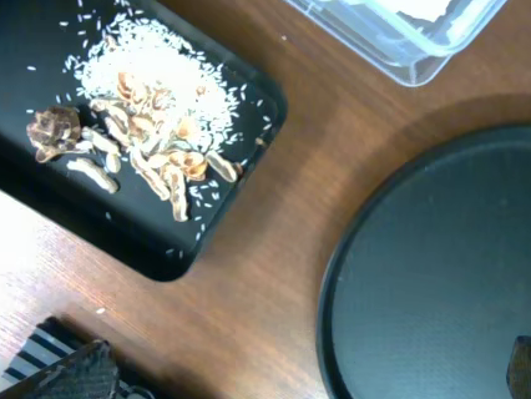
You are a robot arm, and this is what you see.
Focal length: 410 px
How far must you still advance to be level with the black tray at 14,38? 285 millimetres.
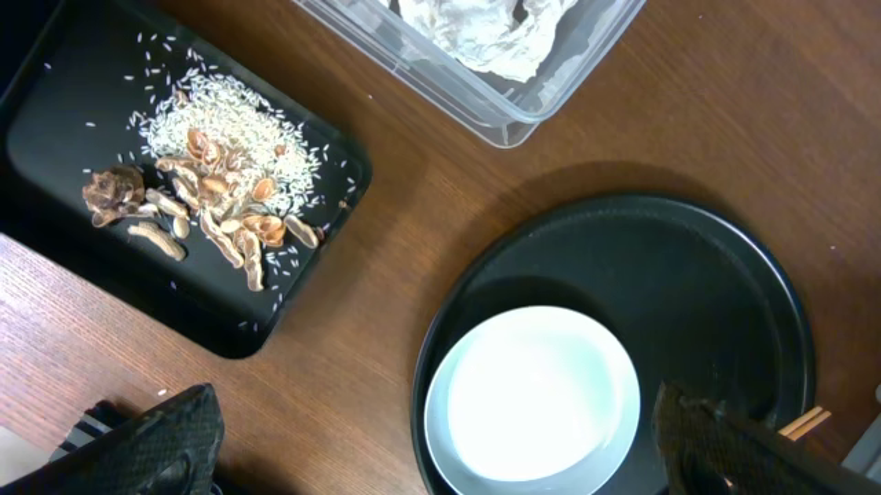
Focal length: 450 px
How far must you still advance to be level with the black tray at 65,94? 273 millimetres.
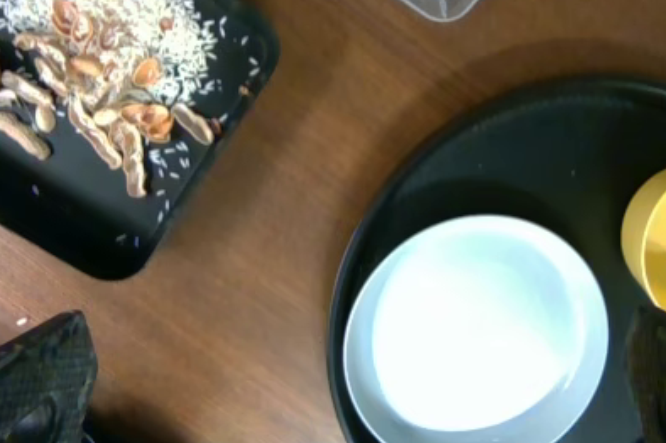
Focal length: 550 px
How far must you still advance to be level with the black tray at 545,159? 271 millimetres.
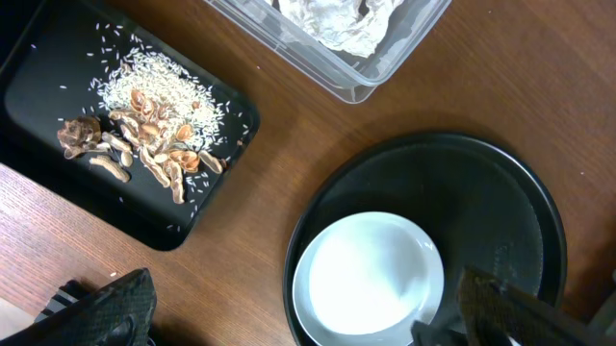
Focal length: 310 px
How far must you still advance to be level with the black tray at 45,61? 275 millimetres.
